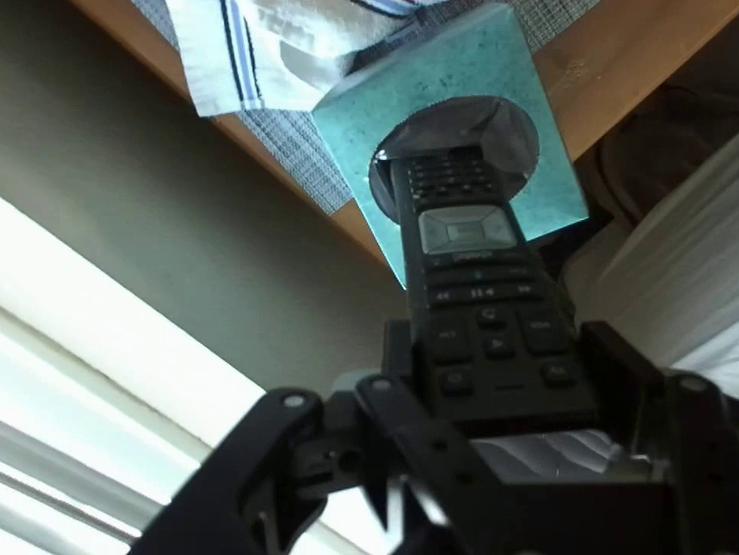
the point at (730, 200) depth (meters) ... 0.625
the point at (591, 439)–the point at (730, 200) distance (meters) ... 0.623
depth to the point at (591, 439) (meters) ... 0.131
sensor-to-point at (77, 415) distance (meters) ... 0.395
distance from camera to the point at (310, 198) (meters) ... 0.443
dist the point at (77, 415) to the point at (310, 198) (meters) ... 0.224
the point at (216, 327) farther than the point at (527, 408) by (meters) ... 0.278
the point at (675, 471) depth estimate (meters) ... 0.086
